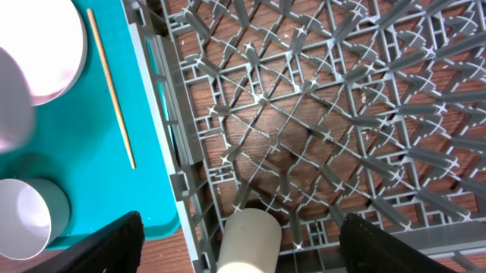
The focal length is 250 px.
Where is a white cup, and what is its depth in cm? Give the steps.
Position in the image: (34, 205)
Edge pixels: (34, 179), (34, 255)
Apparent size = 255 - 179 = 76 px
Actual size ≈ 11.2 cm
Depth = focal length × actual size / apparent size = 250 × 11.2 / 76 = 36.8 cm
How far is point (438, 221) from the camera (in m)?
0.305
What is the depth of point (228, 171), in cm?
33.6
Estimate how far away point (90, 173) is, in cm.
37.9
